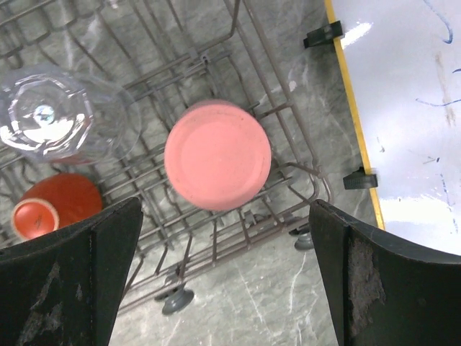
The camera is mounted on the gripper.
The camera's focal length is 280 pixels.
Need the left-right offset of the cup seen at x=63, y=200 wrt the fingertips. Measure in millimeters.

Left by 146 mm

